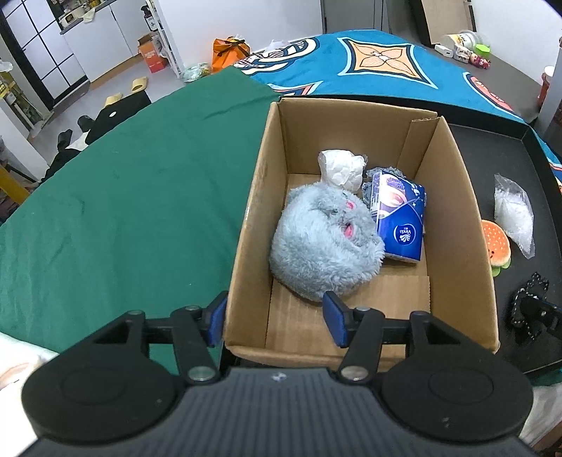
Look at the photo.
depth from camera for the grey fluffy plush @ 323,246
Maybe 15.3 centimeters.
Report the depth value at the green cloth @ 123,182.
Estimated at 33.2 centimeters.
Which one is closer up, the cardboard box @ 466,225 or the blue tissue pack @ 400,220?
The cardboard box, it seems.
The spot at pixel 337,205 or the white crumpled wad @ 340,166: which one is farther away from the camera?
The white crumpled wad @ 340,166 is deeper.
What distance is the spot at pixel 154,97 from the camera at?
Close to 124.4 centimeters.
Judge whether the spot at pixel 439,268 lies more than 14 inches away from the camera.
nope
